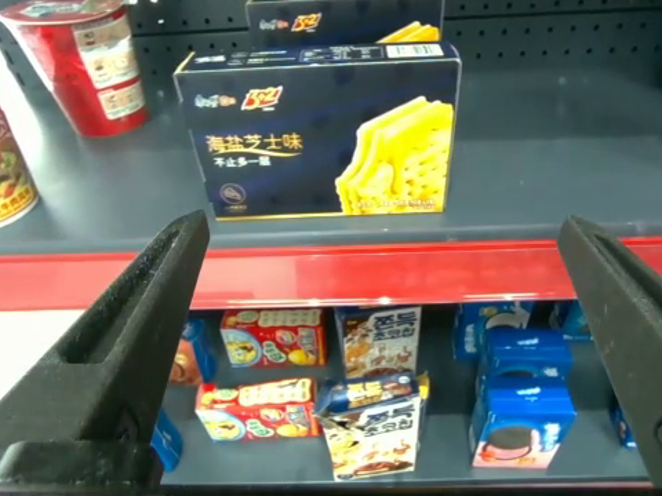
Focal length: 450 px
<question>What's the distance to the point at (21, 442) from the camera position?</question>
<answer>about 2.4 inches</answer>
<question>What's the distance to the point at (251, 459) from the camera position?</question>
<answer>about 23.3 inches</answer>
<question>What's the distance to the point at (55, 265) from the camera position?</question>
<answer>about 13.0 inches</answer>
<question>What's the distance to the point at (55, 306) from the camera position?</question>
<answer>about 13.6 inches</answer>
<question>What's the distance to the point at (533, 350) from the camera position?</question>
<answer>about 21.4 inches</answer>
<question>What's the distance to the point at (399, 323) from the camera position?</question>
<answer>about 23.3 inches</answer>
